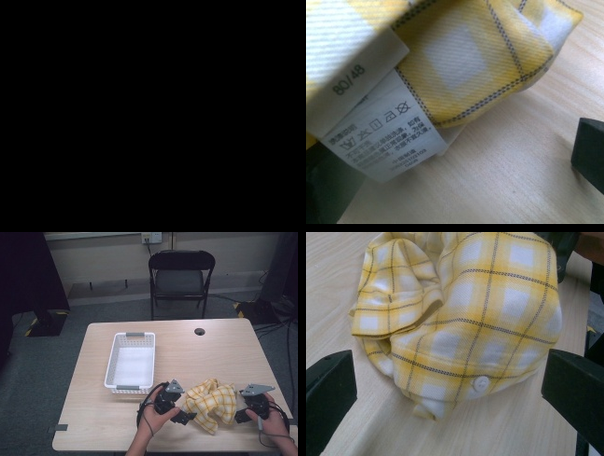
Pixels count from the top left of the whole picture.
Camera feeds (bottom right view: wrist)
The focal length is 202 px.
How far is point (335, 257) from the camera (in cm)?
20.8
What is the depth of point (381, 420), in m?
0.14
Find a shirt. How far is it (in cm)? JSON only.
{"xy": [474, 311], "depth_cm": 10.2}
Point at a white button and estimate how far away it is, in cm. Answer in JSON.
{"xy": [482, 383], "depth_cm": 11.9}
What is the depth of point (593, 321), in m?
1.28
